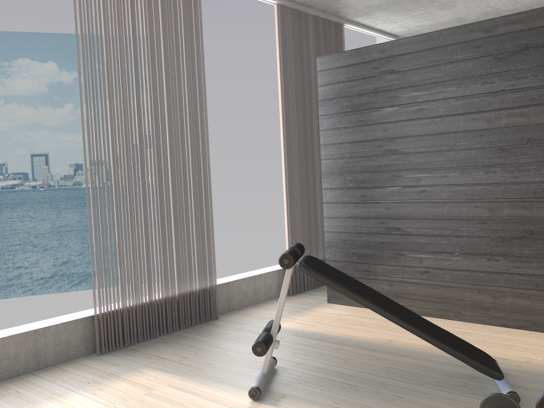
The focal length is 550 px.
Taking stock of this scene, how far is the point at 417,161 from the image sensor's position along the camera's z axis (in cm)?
419

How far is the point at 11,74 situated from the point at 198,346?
31.1 m

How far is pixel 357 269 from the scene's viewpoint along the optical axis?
4615mm

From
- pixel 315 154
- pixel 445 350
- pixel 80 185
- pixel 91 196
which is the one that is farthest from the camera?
pixel 80 185

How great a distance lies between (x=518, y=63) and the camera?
366 centimetres

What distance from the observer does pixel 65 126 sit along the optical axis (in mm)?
31374

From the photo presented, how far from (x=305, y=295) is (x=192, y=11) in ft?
8.86

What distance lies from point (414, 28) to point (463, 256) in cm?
337

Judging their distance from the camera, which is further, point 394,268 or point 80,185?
point 80,185

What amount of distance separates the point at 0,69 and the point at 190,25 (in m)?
30.2

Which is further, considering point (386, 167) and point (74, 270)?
point (74, 270)

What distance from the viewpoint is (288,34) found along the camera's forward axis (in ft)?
17.0

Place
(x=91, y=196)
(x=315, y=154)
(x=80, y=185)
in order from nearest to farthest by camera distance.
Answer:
(x=91, y=196), (x=315, y=154), (x=80, y=185)

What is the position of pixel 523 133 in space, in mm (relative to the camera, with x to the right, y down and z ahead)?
(1685, -471, 3666)

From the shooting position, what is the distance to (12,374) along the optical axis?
333 cm

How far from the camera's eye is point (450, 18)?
6.01m

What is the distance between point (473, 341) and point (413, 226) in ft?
3.33

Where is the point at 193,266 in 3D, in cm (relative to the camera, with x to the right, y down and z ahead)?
(-61, 49, 431)

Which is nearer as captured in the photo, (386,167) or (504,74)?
(504,74)

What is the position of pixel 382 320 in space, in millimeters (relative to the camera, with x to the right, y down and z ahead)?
(844, 889, 4195)

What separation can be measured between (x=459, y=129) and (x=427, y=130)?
24 centimetres

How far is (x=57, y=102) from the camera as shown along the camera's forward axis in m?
31.2

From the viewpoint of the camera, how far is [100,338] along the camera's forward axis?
3770 mm
